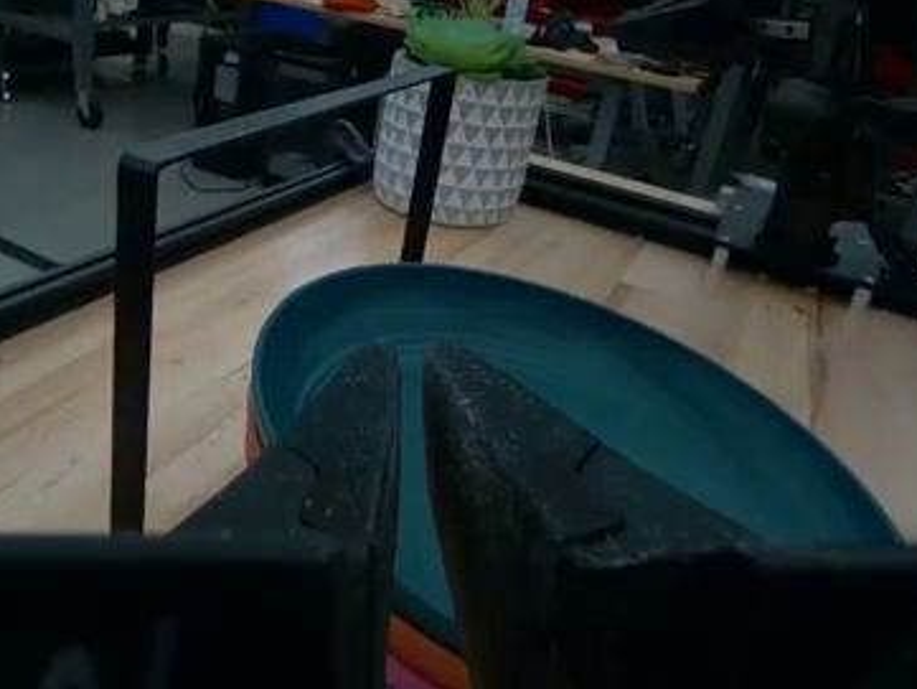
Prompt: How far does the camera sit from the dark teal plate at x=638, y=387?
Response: About 0.316 m.

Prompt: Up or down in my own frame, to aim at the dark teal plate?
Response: Down.

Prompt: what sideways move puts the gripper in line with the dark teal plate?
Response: Right by 0.101 m.

